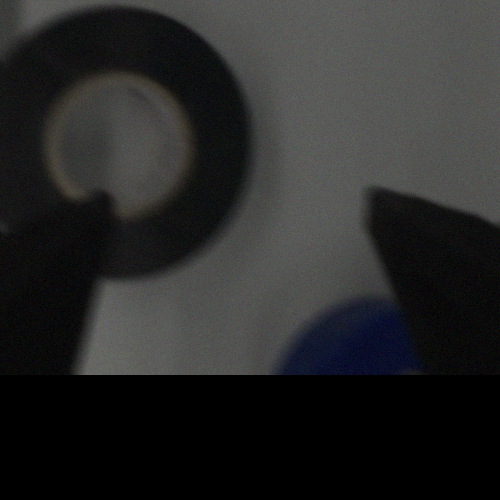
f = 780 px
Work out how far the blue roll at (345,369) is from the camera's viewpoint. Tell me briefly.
Depth: 227 millimetres.
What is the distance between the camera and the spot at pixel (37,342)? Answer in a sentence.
The spot at pixel (37,342) sits about 123 millimetres away.
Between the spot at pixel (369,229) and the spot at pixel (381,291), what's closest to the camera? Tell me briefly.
The spot at pixel (369,229), it seems.
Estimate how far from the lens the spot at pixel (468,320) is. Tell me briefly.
Depth: 129 millimetres.
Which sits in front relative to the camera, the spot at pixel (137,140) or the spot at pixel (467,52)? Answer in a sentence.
Pretty sure it's the spot at pixel (137,140).
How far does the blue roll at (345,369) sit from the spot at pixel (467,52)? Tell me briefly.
About 113 millimetres.
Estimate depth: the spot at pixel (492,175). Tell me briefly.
265 millimetres, roughly.
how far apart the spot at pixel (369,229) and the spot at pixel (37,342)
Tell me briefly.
Best guess: 71 millimetres.
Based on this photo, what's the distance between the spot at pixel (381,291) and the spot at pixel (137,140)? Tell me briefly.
93 millimetres or so.
